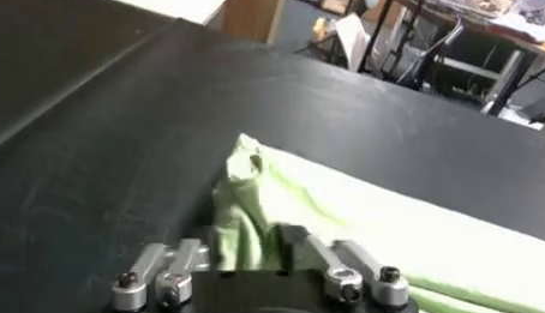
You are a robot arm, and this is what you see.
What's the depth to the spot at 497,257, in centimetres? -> 27.7 centimetres
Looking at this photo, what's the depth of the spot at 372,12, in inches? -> 167.1 inches
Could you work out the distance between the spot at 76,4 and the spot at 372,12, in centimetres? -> 419.0 centimetres
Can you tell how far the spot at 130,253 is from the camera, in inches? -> 7.7 inches
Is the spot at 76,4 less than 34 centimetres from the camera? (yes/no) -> no
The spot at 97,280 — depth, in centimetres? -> 17.7 centimetres
